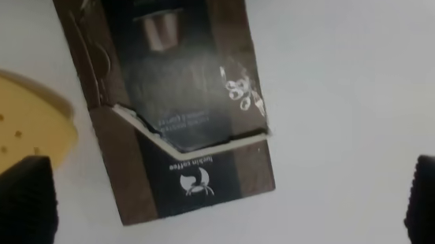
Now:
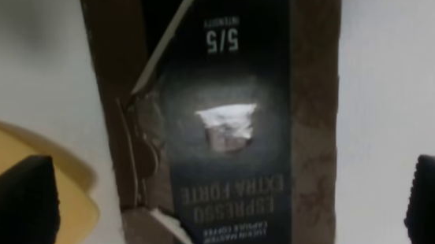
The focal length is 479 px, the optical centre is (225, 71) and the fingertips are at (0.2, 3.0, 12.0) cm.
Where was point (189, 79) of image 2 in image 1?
out of view
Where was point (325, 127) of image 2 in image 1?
[239, 23]
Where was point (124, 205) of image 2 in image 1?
[91, 105]
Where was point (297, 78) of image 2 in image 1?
out of view
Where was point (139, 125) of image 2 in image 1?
[90, 33]
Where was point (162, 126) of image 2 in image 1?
[109, 31]
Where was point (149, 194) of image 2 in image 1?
[108, 92]
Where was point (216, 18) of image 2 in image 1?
out of view
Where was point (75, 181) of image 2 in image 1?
[55, 108]
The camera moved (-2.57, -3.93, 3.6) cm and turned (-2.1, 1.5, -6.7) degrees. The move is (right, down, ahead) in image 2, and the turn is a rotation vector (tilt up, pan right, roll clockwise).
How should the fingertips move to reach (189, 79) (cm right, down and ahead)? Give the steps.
In image 1: out of view, so can't triangulate
Depth ~ 12.5 cm
Right of the camera = (x - centre x) * depth / focal length = (189 - 225) * 12.5 / 479 = -0.9 cm
Down from the camera = (y - centre y) * depth / focal length = (79 - 71) * 12.5 / 479 = 0.2 cm
From the fingertips = (right, down, depth) - fingertips = (-0.9, 0.2, 12.5) - (0.2, 3.0, 12.0) = (-1.1, -2.8, 0.5) cm
Would closing now pinch that exact spot? no
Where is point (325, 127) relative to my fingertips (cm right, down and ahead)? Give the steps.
In image 1: (239, 23)
Lens distortion: small
With the camera's turn undone = (239, 23) rotated by (2.1, -1.5, 6.7) degrees = (233, 7)
Disparity in y = 7 - 127 = -120 px
Pixels from centre = 7 - 71 = -64 px
Depth = (focal length * move down - pixels from centre * move ahead) / disparity = (479 * (-3.93) - (-64) * 3.6) / (-120) = (-1882.47 - (-230.4)) / (-120) = -1652.07 / (-120) = 13.8 cm
Right of the camera = (x - centre x) * depth / focal length = (325 - 225) * 13.8 / 479 = 2.9 cm
Down from the camera = (y - centre y) * depth / focal length = (127 - 71) * 13.8 / 479 = 1.6 cm
From the fingertips = (right, down, depth) - fingertips = (2.9, 1.6, 13.8) - (0.2, 3.0, 12.0) = (2.7, -1.4, 1.8) cm
Would closing now pinch that exact spot? no
